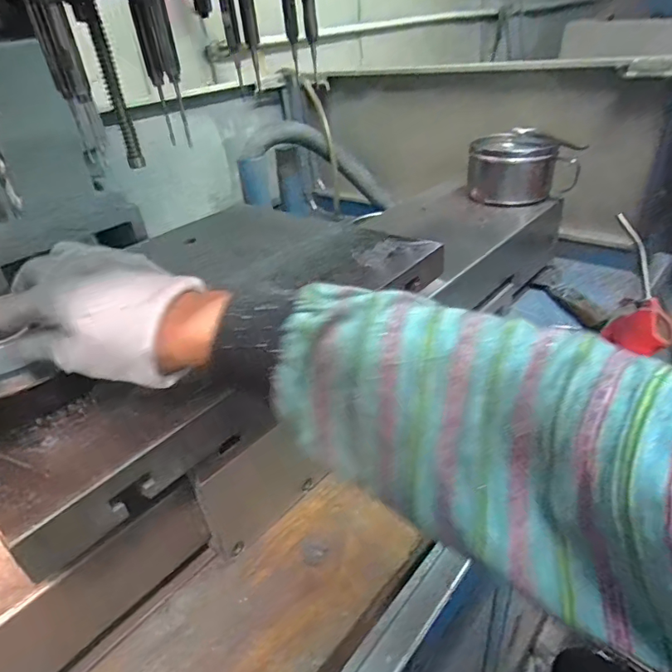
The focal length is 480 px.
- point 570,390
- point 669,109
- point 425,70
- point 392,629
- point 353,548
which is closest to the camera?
point 570,390

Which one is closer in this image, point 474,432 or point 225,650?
point 474,432

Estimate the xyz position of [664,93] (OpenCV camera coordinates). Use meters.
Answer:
(0.440, -0.325, 0.643)

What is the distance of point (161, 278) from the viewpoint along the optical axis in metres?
0.279

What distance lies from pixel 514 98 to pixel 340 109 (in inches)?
14.50

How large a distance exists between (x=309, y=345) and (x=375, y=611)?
0.776ft

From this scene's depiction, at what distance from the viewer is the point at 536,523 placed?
22.5cm

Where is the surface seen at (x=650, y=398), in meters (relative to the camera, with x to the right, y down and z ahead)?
(0.128, 0.025, 0.195)

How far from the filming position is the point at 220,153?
1024 mm

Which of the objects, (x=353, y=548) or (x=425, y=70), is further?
(x=425, y=70)

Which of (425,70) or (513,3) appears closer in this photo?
(425,70)

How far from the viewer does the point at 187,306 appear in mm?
268

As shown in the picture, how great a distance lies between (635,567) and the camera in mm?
190

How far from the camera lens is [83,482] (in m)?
0.267

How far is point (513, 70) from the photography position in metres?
0.835

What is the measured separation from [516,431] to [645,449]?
5.3 cm

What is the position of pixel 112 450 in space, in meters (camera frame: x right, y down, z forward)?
(-0.132, 0.068, 0.283)

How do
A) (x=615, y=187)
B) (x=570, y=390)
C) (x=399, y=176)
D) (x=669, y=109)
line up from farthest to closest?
(x=399, y=176) > (x=615, y=187) > (x=669, y=109) > (x=570, y=390)

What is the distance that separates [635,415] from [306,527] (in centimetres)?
28.6

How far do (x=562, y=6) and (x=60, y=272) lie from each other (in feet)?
9.003

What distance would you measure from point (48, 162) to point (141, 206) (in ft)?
1.002

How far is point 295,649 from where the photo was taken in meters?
0.328

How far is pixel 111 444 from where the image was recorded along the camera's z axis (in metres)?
0.288
